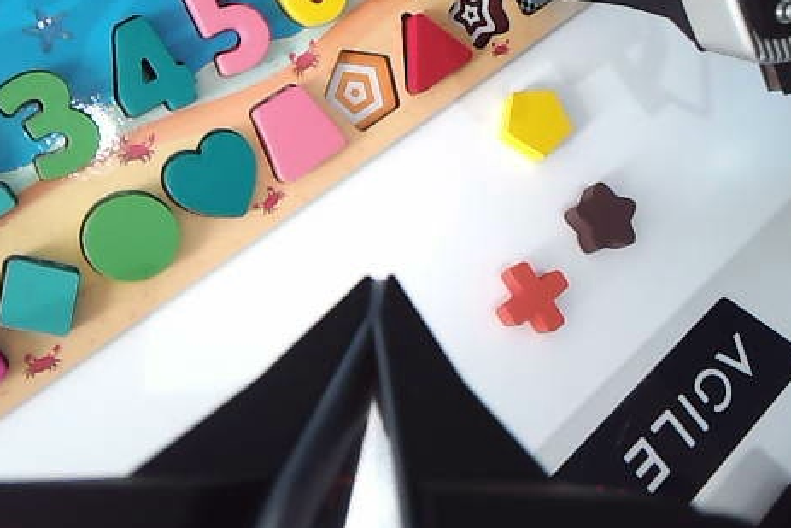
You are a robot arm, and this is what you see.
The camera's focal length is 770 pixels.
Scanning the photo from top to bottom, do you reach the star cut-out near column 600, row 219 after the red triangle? yes
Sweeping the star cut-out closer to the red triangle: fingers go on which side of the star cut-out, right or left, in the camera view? right
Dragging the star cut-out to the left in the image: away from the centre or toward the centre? toward the centre
